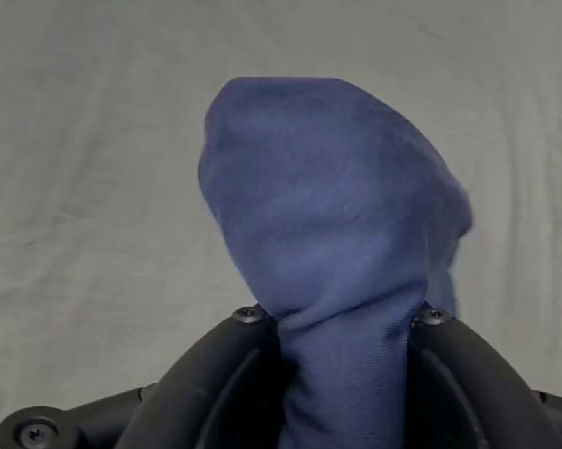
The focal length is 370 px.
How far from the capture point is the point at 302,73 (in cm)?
23.5

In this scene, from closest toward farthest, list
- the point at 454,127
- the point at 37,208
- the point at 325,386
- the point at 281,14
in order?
the point at 325,386 < the point at 37,208 < the point at 281,14 < the point at 454,127

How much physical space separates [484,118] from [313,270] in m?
0.270

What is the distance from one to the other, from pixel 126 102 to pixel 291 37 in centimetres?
12.2

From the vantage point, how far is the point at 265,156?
10.0 centimetres

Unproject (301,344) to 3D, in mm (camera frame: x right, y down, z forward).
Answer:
(4, 31, 92)

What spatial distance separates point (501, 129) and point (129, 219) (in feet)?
1.010

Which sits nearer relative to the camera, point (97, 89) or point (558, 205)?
point (97, 89)

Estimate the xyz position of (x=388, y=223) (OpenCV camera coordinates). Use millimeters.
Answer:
(27, 0, 92)

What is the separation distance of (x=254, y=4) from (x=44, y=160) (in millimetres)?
175

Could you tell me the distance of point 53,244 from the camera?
0.191 meters

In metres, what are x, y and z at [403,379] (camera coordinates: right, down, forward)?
(0.029, 0.041, 0.086)

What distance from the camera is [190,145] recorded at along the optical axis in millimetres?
214

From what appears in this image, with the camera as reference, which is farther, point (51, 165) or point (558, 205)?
point (558, 205)

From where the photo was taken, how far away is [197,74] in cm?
21.6

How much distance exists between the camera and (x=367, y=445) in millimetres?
82

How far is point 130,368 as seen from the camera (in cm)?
19.9

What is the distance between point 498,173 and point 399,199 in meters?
0.244

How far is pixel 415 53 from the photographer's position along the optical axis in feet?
0.861

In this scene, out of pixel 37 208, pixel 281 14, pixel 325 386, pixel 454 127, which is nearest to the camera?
pixel 325 386

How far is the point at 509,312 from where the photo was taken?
27.4 centimetres

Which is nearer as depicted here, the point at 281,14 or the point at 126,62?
the point at 126,62

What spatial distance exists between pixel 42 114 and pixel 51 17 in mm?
68
